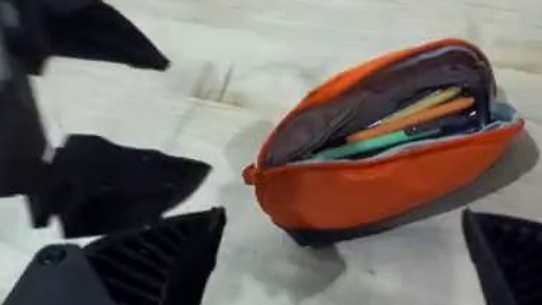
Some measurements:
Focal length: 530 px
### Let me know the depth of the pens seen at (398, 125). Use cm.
44.3 centimeters.

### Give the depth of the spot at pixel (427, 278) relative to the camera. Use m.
The depth is 0.426 meters.

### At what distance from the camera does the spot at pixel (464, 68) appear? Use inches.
It's about 15.8 inches away.

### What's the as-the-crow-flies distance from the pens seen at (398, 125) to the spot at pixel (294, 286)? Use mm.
Straight line: 174 millimeters.

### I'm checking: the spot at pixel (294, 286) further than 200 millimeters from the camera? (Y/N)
Y.

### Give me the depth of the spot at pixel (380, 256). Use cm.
Somewhere near 45.1 centimeters.

